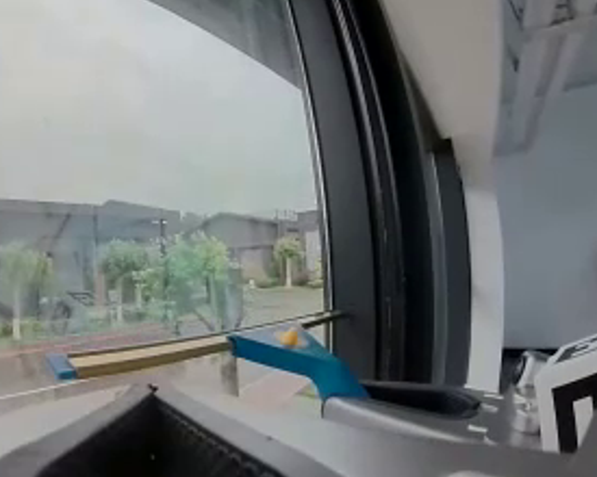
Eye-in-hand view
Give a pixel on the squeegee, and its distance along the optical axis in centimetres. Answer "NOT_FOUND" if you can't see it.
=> <283, 358>, 23.3 centimeters
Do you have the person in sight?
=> no
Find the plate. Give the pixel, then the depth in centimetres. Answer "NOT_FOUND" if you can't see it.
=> NOT_FOUND
